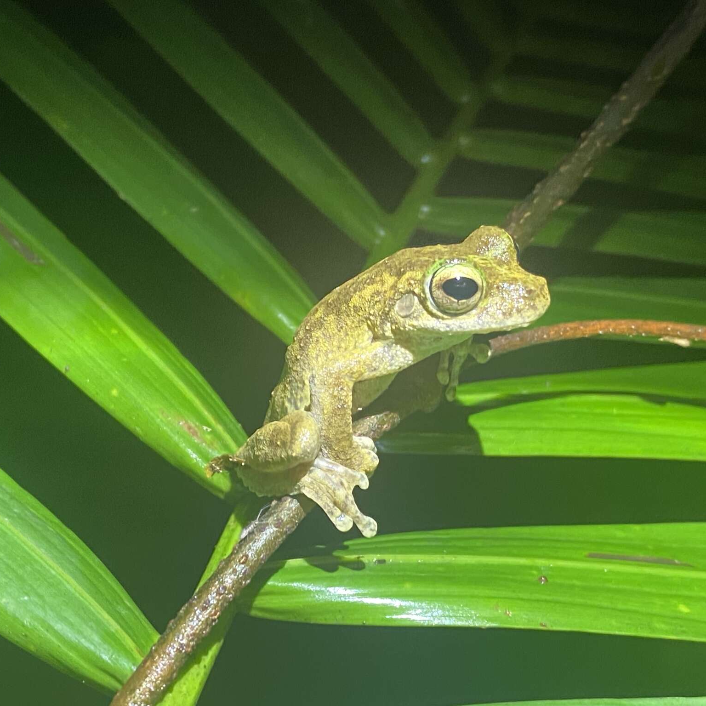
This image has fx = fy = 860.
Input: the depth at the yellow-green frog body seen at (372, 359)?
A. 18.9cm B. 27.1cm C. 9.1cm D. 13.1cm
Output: D
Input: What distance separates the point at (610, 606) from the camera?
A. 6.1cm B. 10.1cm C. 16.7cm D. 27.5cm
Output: B
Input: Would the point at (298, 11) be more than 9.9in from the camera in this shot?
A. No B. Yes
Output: A
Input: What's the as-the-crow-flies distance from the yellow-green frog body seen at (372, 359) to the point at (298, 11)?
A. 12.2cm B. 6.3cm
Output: B
